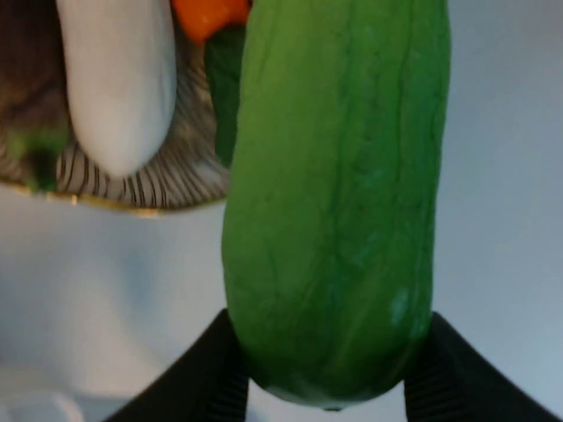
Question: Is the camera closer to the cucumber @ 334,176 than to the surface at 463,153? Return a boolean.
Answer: true

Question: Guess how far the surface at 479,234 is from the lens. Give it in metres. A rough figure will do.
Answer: 0.30

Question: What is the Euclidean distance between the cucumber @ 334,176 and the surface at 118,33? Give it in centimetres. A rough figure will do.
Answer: 16

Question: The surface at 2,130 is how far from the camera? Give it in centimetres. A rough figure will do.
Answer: 22

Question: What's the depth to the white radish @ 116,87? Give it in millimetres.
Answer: 217

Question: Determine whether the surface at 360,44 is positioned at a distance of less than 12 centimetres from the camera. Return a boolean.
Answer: true

